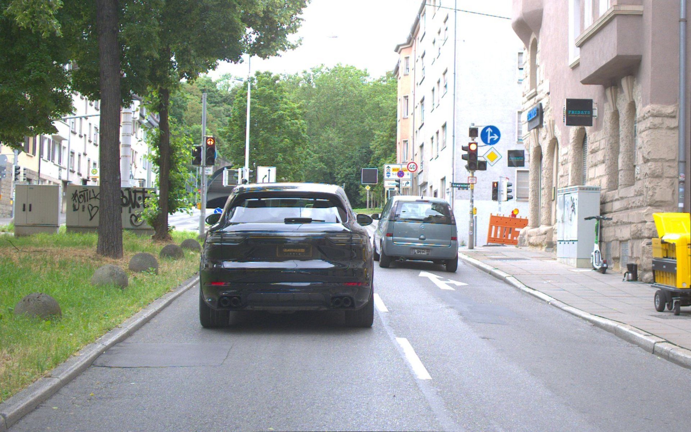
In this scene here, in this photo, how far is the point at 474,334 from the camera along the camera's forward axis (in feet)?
47.0

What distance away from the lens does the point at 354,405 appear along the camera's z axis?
8.97m

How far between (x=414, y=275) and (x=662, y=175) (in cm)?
508

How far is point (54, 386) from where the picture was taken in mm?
9314

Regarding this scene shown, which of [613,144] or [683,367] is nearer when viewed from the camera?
[683,367]

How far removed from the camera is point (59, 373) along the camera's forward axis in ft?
32.1

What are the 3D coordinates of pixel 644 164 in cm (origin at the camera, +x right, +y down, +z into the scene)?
(624, -97, 2555)

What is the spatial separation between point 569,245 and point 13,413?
21744 mm

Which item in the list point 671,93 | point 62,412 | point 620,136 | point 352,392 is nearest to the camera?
point 62,412

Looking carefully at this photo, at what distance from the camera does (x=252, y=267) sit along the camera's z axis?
1307cm

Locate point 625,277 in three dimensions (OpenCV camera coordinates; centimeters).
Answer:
(554, 129, 2419)

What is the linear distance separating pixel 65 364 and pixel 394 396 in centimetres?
286

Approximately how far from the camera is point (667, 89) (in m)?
23.5

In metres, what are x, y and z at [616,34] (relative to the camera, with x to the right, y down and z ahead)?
(5.61, -3.62, 25.30)

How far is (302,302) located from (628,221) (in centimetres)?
1400

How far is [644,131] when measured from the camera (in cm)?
2556

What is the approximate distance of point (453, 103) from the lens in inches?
2480

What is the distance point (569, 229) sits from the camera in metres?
28.8

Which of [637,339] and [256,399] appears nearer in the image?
[256,399]

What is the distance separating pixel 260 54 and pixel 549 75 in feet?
32.5

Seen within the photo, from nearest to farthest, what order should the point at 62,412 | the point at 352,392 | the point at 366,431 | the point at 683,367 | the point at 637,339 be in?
the point at 366,431 → the point at 62,412 → the point at 352,392 → the point at 683,367 → the point at 637,339

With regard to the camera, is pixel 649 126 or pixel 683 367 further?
pixel 649 126

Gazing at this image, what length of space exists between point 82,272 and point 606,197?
12.7 m
